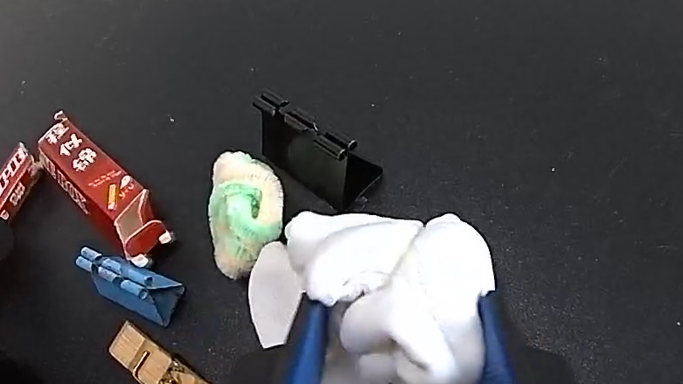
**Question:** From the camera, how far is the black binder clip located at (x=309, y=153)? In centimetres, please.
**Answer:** 15.7 centimetres

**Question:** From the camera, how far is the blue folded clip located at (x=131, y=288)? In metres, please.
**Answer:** 0.140 metres

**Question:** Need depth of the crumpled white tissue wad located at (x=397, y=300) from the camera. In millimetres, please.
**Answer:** 108 millimetres

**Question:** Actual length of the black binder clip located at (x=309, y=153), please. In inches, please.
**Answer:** 1.7 inches

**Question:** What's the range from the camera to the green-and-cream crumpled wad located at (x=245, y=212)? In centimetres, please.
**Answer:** 15.1 centimetres

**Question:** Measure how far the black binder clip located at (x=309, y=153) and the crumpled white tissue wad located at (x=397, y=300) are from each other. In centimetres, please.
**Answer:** 6.4 centimetres

